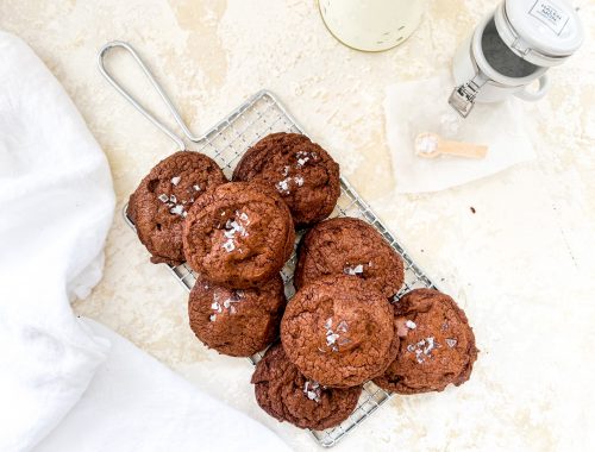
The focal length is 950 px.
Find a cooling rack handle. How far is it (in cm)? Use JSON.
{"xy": [154, 85], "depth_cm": 71.0}
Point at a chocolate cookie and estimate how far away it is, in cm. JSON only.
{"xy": [339, 331], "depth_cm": 61.1}
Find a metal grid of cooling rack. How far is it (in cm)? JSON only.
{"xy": [349, 205], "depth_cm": 71.1}
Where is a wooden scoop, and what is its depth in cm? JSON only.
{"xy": [446, 148], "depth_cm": 69.8}
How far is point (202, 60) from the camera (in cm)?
71.7
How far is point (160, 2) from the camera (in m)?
0.72
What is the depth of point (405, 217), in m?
0.71
